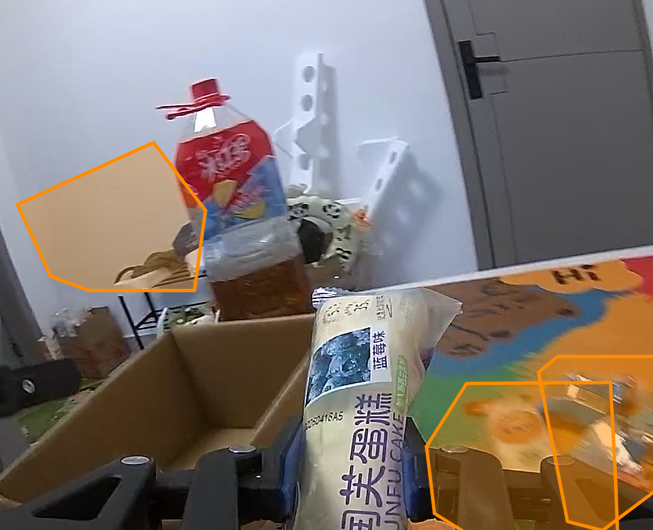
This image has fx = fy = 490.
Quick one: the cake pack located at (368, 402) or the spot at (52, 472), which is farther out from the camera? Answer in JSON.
{"result": "spot at (52, 472)"}
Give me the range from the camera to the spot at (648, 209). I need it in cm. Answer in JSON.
{"result_cm": 172}
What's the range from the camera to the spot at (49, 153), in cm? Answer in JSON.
{"result_cm": 225}
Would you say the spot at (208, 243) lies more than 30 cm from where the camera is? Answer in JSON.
{"result": true}
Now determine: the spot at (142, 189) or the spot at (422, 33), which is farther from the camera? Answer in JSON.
{"result": "spot at (142, 189)"}
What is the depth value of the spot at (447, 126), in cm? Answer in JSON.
{"result_cm": 182}
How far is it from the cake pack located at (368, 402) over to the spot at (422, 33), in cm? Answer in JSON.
{"result_cm": 188}
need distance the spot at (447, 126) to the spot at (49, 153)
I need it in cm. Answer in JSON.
{"result_cm": 196}
